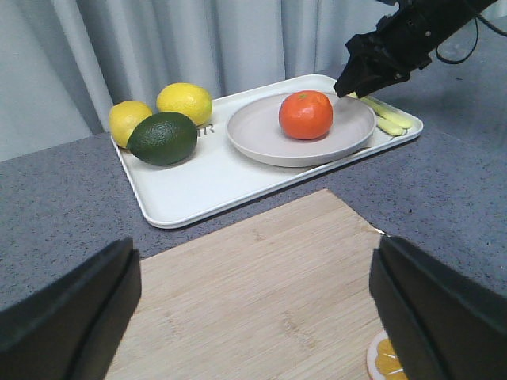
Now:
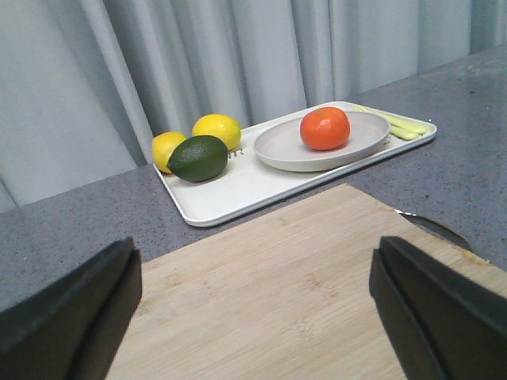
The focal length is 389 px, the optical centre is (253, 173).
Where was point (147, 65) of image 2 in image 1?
[106, 17]
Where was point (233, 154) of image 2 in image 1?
[202, 131]
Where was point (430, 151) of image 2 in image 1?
[414, 152]
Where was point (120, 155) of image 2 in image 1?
[72, 121]
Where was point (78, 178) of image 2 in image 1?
[22, 145]
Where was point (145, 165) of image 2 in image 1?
[101, 132]
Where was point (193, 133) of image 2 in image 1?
[158, 103]
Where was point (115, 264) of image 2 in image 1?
on the gripper
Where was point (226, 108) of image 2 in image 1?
[197, 73]
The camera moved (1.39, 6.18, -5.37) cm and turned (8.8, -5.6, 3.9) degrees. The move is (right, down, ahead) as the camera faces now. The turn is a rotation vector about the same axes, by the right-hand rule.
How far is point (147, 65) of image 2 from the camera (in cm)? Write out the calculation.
Match in image 1: (106, 17)
Lens distortion: small
Without the rotation = (106, 17) rotated by (-8.8, 5.6, -3.9) degrees = (146, 95)
Parallax in y = 95 − 65 = 30 px
Pixels from centre = 95 − 173 = -78 px
Depth = (focal length × move down − pixels from centre × move ahead) / parallax = (389 × 6.18 − (-78) × (-5.37)) / 30 = (2404.02 − 418.86) / 30 = 1985.16 / 30 = 66.2 cm
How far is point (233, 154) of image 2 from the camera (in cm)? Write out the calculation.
Match in image 1: (202, 131)
Lens distortion: small
Without the rotation = (202, 131) rotated by (-8.8, 5.6, -3.9) degrees = (240, 193)
Parallax in y = 193 − 154 = 39 px
Pixels from centre = 193 − 173 = 20 px
Depth = (focal length × move down − pixels from centre × move ahead) / parallax = (389 × 6.18 − 20 × (-5.37)) / 39 = (2404.02 − (-107.4)) / 39 = 2511.42 / 39 = 64.4 cm
